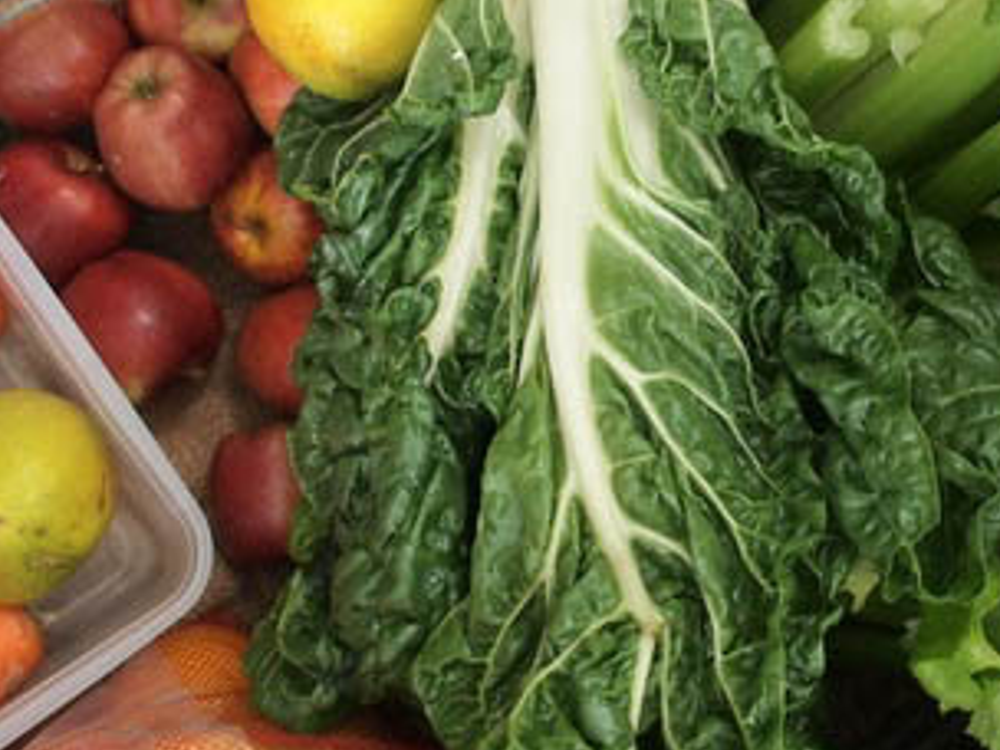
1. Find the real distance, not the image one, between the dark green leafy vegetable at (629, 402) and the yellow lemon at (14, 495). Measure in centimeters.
21.4 centimeters.
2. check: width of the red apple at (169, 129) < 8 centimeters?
Yes.
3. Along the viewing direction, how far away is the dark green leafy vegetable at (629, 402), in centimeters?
68.0 centimeters.
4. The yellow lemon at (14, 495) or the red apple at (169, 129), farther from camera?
The red apple.
